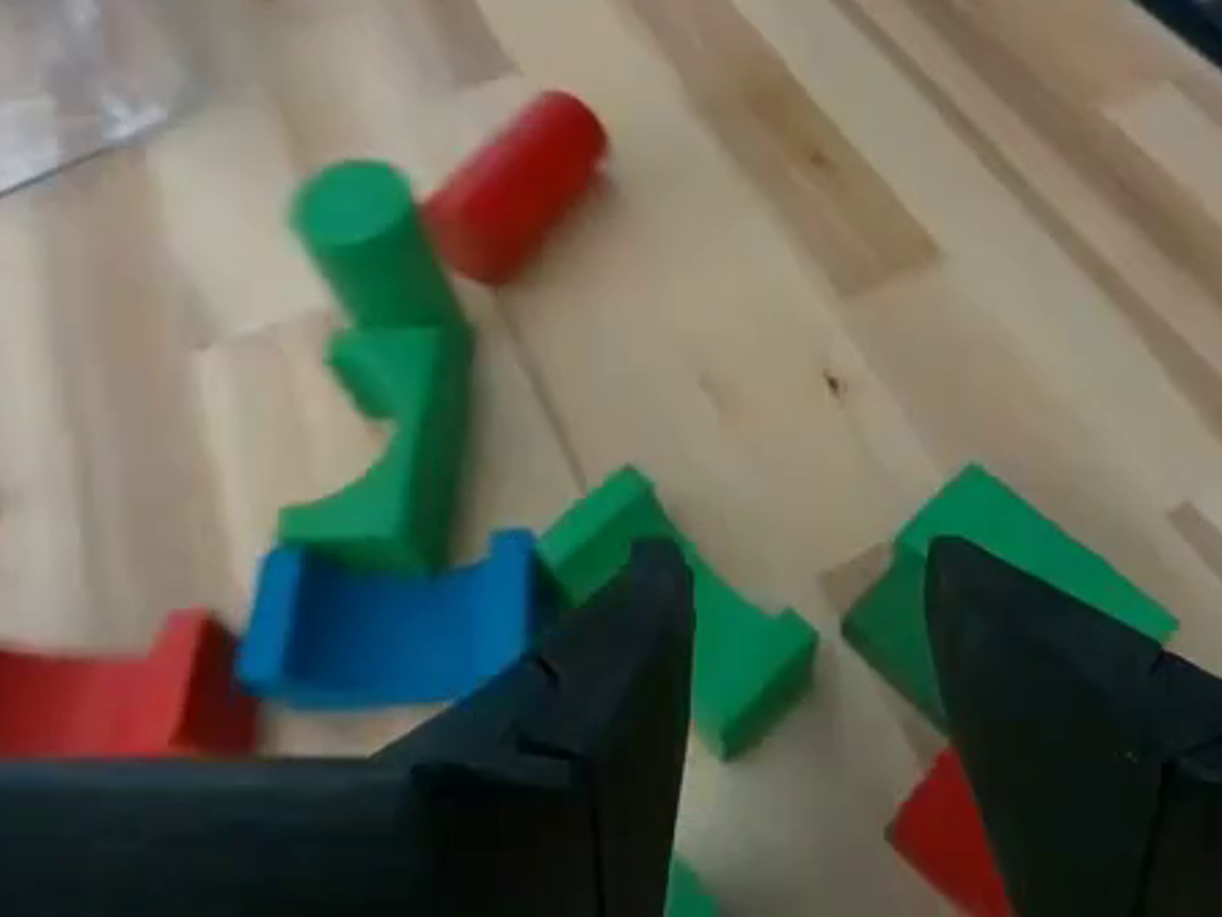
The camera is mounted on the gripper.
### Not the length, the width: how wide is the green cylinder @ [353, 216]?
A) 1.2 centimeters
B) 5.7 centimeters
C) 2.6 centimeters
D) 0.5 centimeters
C) 2.6 centimeters

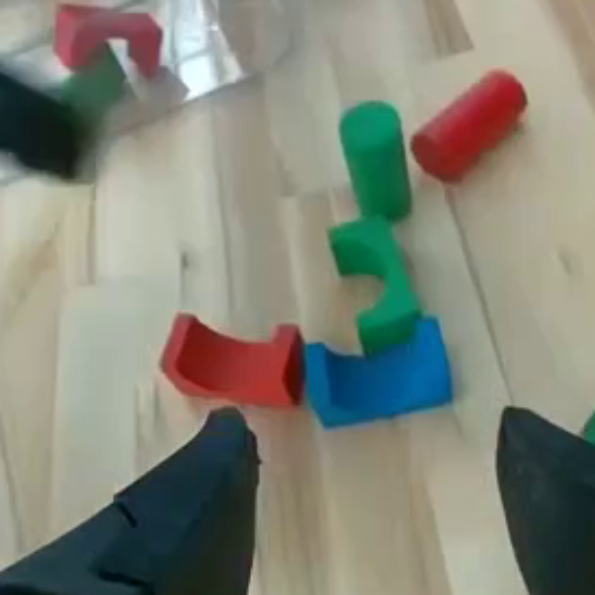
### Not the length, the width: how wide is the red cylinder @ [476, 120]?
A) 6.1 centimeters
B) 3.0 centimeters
B) 3.0 centimeters

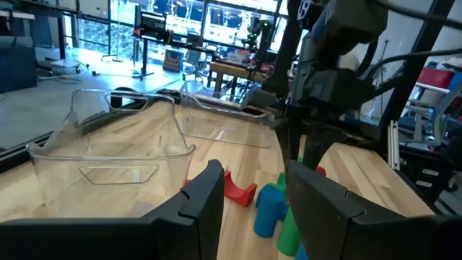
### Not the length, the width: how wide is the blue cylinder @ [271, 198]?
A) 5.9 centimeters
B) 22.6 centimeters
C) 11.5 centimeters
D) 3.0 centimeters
D) 3.0 centimeters

